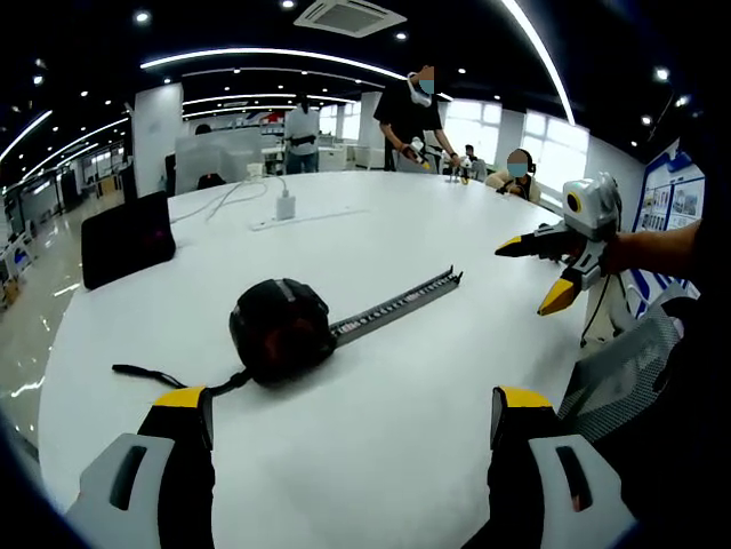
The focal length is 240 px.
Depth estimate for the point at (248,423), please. I'd estimate 16.6 cm.
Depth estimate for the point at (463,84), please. I'd estimate 380.1 cm.
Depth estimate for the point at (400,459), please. I'd estimate 15.8 cm.
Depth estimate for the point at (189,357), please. I'd estimate 21.0 cm.
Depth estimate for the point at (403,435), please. I'd estimate 17.6 cm.
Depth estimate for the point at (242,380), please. I'd estimate 19.4 cm.
